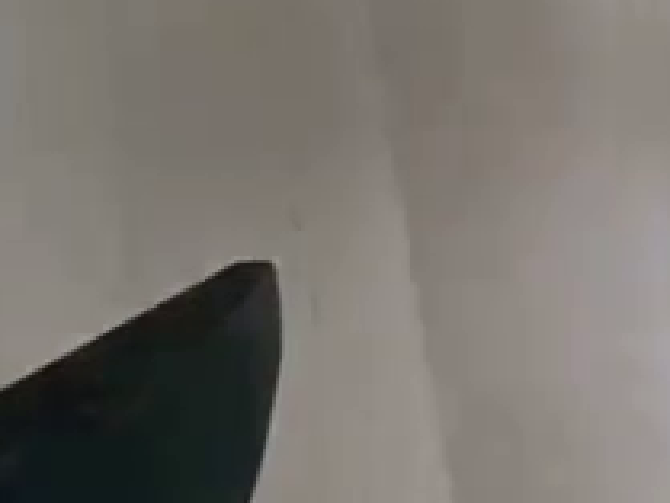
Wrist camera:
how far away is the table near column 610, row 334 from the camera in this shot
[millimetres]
~182 mm
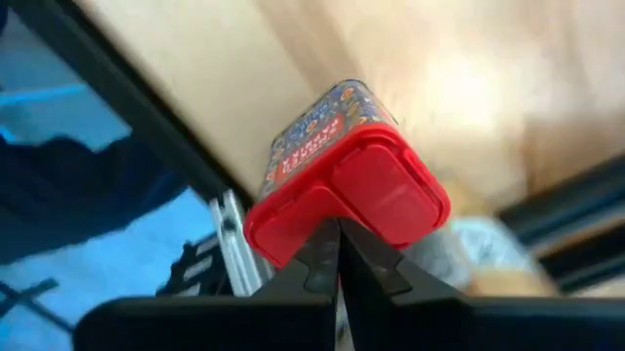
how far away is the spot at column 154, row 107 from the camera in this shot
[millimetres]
~174 mm
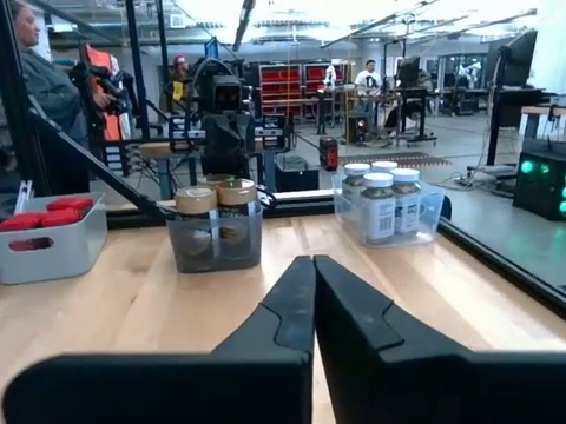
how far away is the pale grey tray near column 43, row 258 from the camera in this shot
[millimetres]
~530 mm
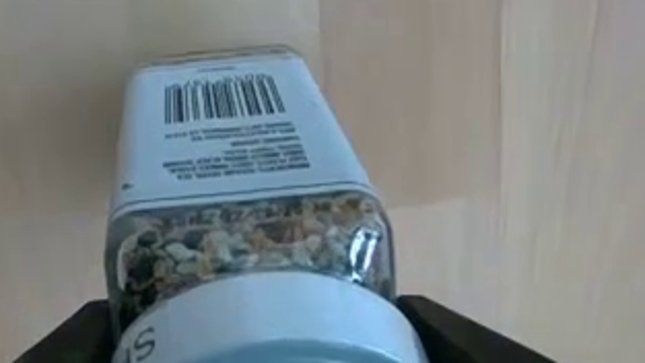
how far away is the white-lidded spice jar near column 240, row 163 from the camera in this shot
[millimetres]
~104 mm
